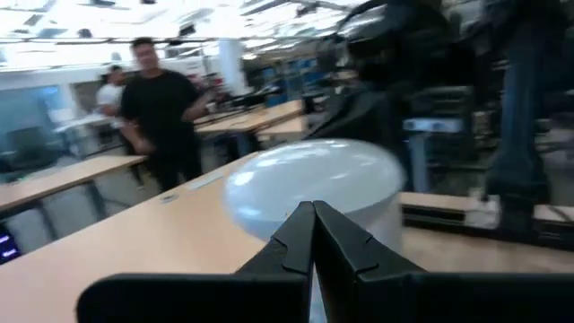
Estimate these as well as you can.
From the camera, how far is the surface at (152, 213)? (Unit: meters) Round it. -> Depth: 1.03 m.
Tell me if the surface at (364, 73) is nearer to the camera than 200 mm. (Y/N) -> N
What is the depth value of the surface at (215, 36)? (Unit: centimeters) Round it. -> I'd estimate 508 cm.
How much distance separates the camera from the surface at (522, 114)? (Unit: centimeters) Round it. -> Somewhere near 46 cm.
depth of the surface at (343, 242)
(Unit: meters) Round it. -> 0.07 m or so.
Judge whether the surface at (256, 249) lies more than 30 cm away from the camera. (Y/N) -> Y
